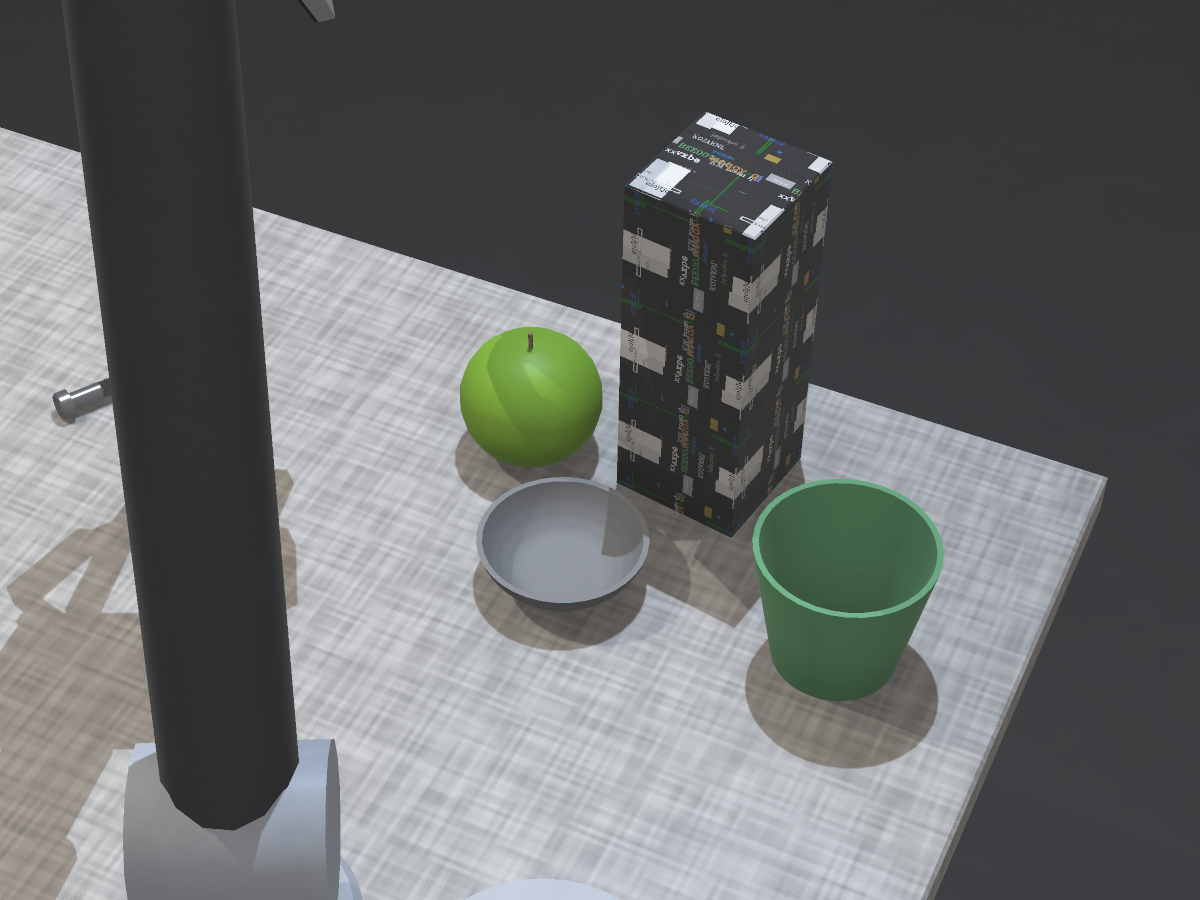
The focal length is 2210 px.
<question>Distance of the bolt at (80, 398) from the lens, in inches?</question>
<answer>47.5</answer>
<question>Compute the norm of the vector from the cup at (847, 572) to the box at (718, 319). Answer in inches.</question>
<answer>5.8</answer>
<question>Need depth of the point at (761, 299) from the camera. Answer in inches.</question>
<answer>41.3</answer>
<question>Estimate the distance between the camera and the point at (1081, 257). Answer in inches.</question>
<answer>94.4</answer>
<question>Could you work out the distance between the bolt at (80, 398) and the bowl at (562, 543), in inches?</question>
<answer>11.1</answer>
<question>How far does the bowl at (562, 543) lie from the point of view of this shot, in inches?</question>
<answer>45.0</answer>
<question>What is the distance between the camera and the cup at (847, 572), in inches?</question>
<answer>43.4</answer>
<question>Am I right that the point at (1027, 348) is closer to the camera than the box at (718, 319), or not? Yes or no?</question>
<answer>no</answer>
